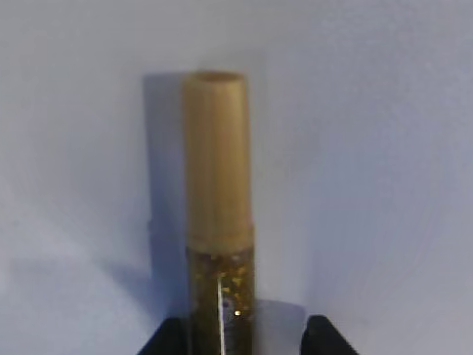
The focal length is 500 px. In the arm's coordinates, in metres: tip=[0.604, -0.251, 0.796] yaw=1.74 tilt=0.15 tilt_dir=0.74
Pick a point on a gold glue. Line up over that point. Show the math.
Gold glue: pixel (217, 257)
Going straight down, the gripper lands at: (241, 332)
Gap right in the picture ≈ -0.006 m
Gap up in the picture ≈ 0.026 m
Picture right, in the arm's axes = (cos(yaw), sin(yaw)) = (cos(1.74), sin(1.74)) = (-0.168, 0.986)
Picture up, in the arm's axes = (-sin(yaw), cos(yaw)) = (-0.986, -0.168)
Move = gap right · picture right + gap up · picture up = -0.006 · (-0.168, 0.986) + 0.026 · (-0.986, -0.168) = (-0.025, -0.010) m
Target = tip + move = (0.604, -0.251) + (-0.025, -0.010) = (0.579, -0.261) m
Distance to move = √((-0.025)² + (-0.010)²) = 0.027 m
Lined up already (within 0.02 m)? 0.027 ≥ 0.02, so no
